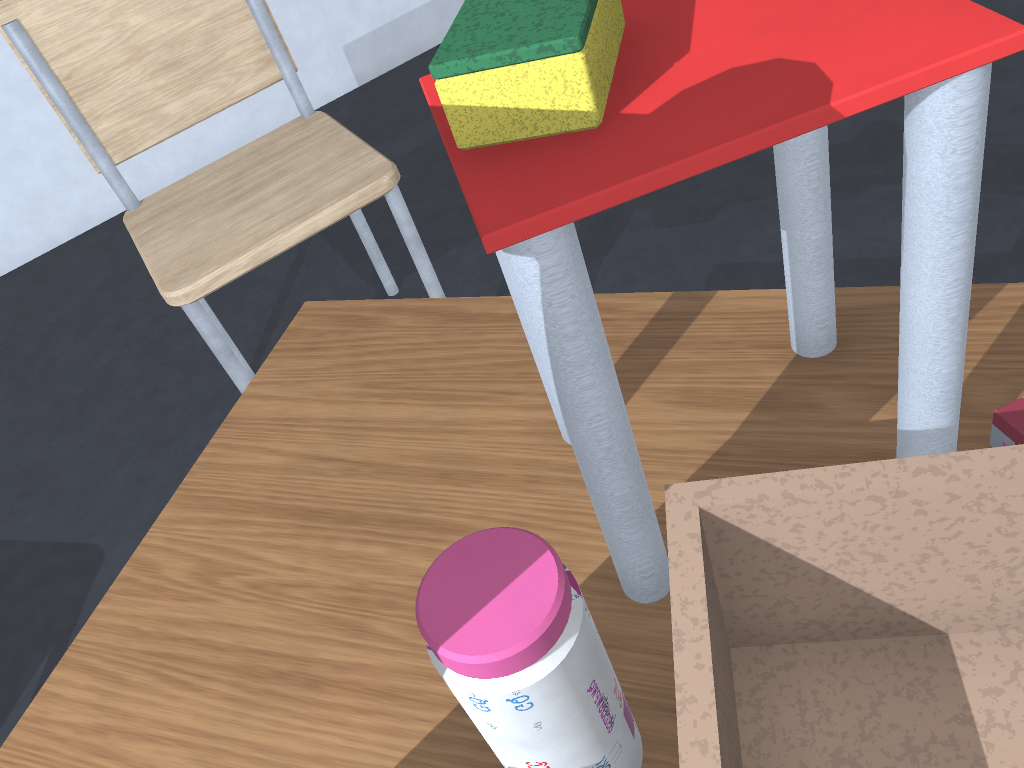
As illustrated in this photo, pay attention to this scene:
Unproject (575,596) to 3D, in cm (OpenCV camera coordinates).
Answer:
(2.4, 8.0, 32.8)

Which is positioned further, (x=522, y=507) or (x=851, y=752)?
(x=522, y=507)

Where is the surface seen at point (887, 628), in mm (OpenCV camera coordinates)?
(178, 116, 410)

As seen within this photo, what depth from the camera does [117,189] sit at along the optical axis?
1.601m

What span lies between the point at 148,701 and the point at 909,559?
42.9cm

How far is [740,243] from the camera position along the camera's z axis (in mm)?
1791

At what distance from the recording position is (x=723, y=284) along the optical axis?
171.4 centimetres

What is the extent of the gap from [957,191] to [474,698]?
0.268 meters

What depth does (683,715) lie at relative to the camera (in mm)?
298

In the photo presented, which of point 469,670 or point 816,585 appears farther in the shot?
point 816,585

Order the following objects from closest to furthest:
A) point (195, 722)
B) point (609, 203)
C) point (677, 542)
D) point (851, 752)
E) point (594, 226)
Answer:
point (609, 203)
point (677, 542)
point (851, 752)
point (195, 722)
point (594, 226)

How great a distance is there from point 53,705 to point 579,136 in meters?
0.472

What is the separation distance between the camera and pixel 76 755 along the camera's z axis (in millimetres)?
504

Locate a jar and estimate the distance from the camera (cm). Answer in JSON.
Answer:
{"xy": [525, 654], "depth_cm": 30.2}

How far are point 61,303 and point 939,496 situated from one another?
259.1 cm

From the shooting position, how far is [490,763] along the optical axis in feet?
1.412

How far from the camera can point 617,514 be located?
41.7 cm

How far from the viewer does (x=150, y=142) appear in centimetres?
160.1
